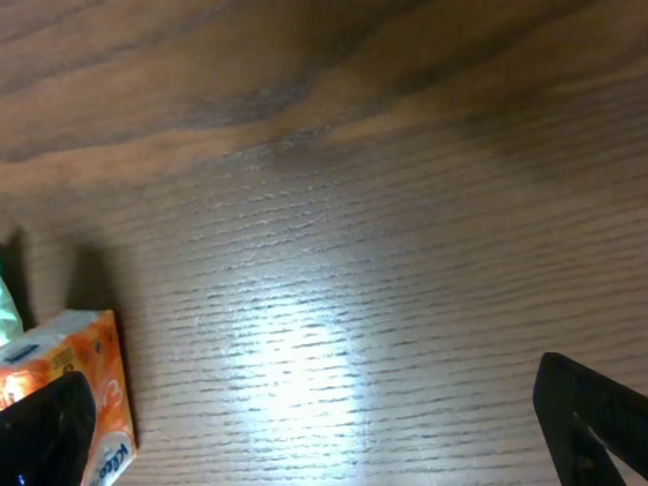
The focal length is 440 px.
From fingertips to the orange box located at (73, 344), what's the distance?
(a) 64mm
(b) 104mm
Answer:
b
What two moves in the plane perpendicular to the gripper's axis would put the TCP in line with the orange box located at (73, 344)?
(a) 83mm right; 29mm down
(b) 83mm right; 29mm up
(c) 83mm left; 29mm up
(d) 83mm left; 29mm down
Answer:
d
